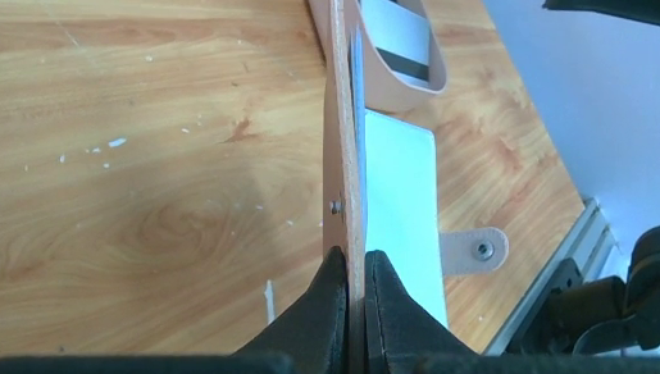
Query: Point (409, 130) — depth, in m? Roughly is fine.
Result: Depth: 0.23 m.
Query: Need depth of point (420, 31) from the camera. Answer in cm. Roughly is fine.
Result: 43 cm or so.
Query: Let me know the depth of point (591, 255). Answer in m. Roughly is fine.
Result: Maybe 0.65 m.
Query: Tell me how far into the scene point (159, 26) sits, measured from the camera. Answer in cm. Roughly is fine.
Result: Looks like 30 cm.
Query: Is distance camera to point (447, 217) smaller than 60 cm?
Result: Yes.
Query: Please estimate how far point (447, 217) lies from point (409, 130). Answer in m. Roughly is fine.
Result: Close to 0.22 m.
